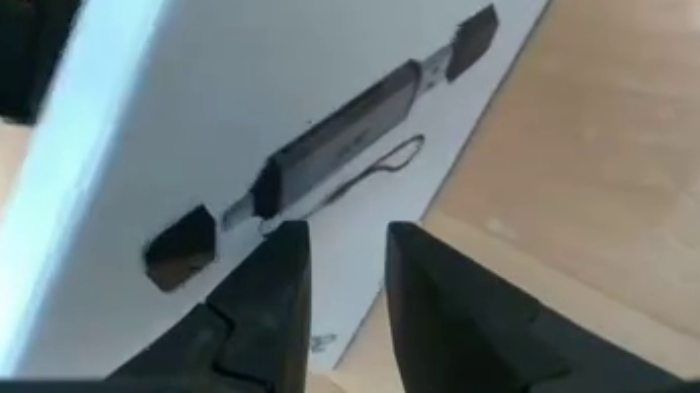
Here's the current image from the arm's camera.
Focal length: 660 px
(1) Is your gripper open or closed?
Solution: Your gripper is open, with a gap between its two fingers.
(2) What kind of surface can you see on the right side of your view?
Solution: A light wooden surface
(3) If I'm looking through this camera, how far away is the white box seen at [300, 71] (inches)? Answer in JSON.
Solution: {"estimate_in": 4}
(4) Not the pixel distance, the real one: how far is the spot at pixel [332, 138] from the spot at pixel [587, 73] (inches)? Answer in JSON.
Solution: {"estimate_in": 2}
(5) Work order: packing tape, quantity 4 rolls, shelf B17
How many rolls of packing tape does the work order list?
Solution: 4 rolls
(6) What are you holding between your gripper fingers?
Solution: Nothing
